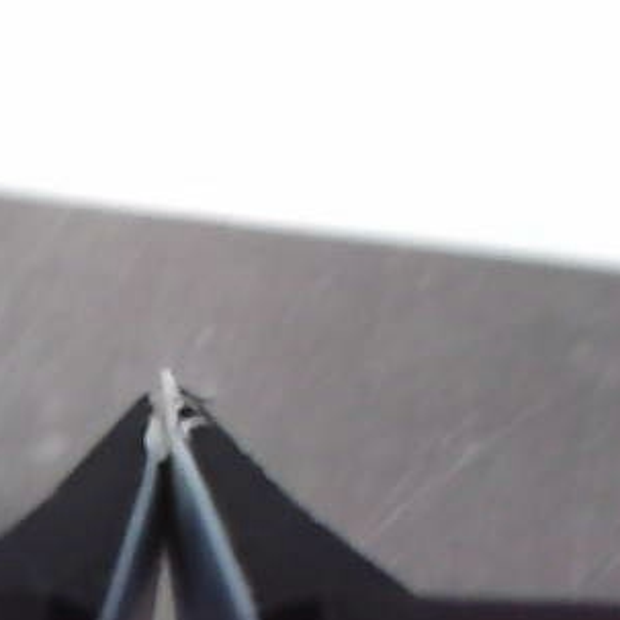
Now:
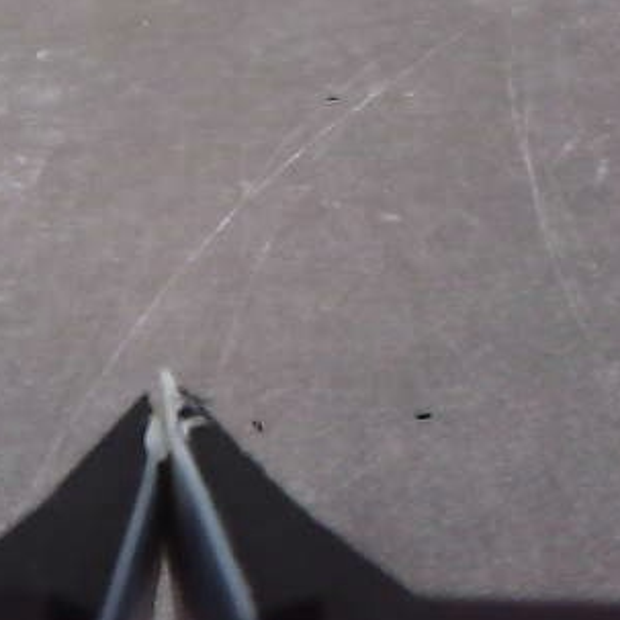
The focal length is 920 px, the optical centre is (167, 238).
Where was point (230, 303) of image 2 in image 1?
out of view
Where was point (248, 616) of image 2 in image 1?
on the gripper
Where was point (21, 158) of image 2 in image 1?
hidden
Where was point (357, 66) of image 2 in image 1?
[466, 419]
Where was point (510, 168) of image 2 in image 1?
[572, 575]
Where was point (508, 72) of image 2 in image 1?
[591, 460]
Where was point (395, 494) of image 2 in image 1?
out of view
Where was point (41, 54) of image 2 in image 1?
[212, 340]
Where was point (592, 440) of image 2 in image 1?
out of view
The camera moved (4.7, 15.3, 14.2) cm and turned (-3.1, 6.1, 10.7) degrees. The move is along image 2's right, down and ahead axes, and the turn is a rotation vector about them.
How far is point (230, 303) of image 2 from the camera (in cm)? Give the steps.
In image 1: out of view, so can't triangulate
Depth by eye ≈ 34.7 cm
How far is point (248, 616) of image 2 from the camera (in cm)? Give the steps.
In image 1: it moves with the camera, so can't triangulate
Depth by eye ≈ 7.8 cm
